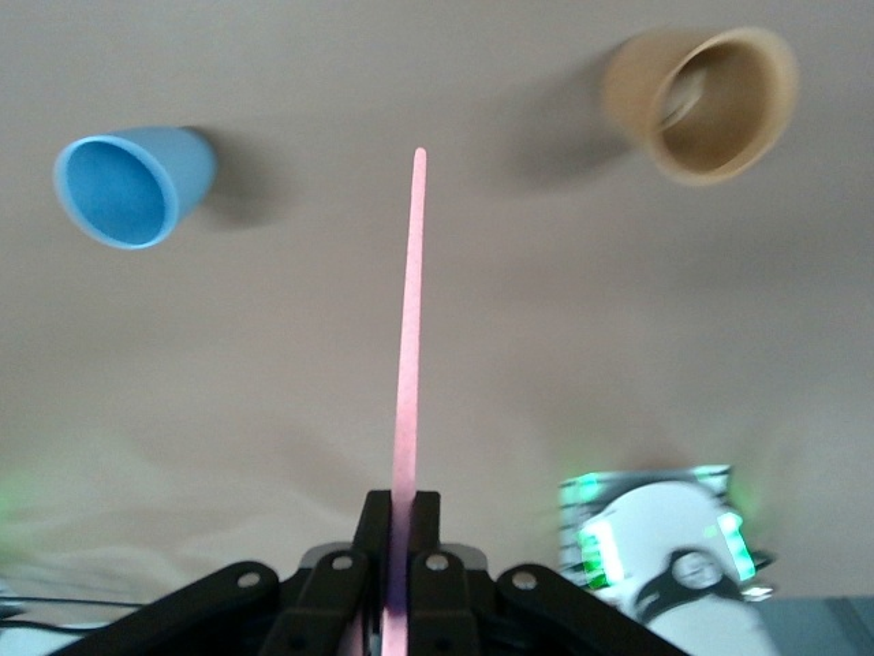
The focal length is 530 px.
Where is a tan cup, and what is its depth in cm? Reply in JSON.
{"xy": [702, 99], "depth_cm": 39.1}
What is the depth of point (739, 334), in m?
0.53
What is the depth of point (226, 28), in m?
0.40
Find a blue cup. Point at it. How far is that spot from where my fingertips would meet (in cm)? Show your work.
Where the fingertips would meet: pixel (405, 522), depth ≈ 16.4 cm
Blue cup: pixel (126, 183), depth ≈ 41.7 cm
Forward = object depth - fingertip depth = 41.7 - 16.4 = 25.3 cm
Right of the fingertips ≈ -23.9 cm
Down from the fingertips ≈ -17.6 cm
Distance = √(forward² + right² + down²) = √(25.3² + (-23.9)² + (-17.6)²) = 39.0 cm
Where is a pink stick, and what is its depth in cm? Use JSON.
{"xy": [396, 581], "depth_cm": 13.6}
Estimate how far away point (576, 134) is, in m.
0.43
